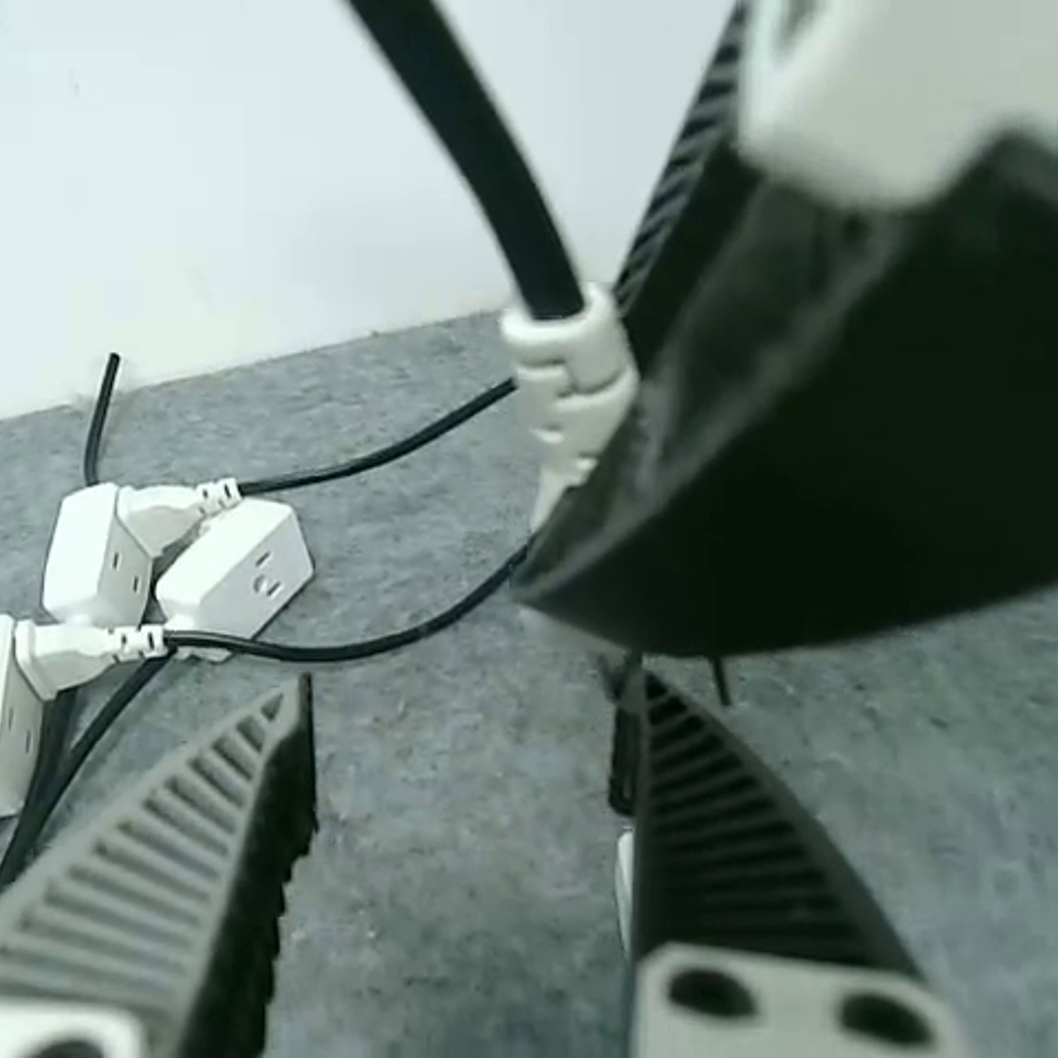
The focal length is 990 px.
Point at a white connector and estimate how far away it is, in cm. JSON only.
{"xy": [247, 563], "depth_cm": 30.1}
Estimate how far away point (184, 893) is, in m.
0.088
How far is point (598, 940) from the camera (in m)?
0.221
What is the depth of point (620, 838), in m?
0.241
